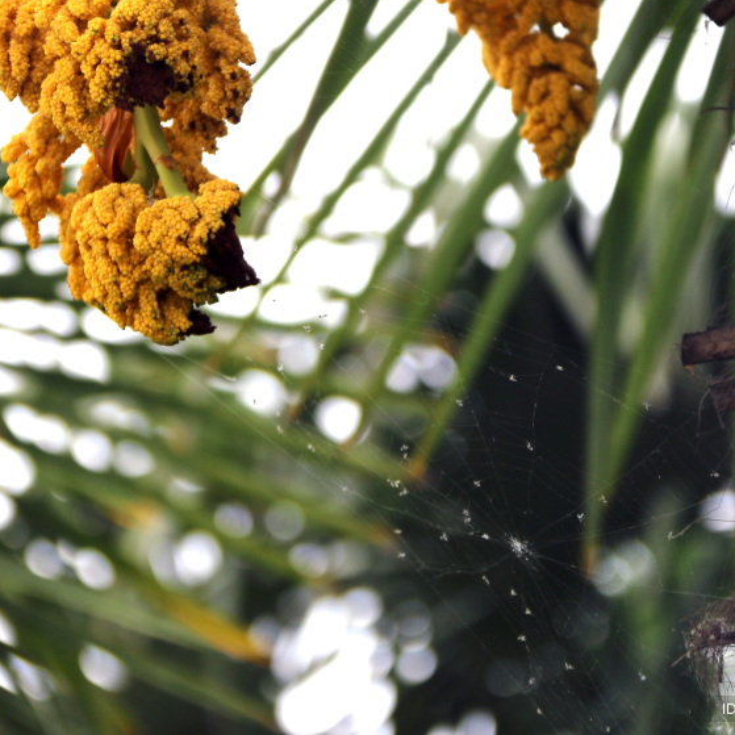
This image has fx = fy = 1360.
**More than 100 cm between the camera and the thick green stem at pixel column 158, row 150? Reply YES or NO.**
NO

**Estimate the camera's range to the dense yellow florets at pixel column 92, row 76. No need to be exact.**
79 cm

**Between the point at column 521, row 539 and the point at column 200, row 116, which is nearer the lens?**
the point at column 200, row 116

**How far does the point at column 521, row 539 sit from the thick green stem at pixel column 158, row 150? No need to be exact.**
44 cm

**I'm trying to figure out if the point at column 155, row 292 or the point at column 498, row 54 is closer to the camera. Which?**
the point at column 155, row 292

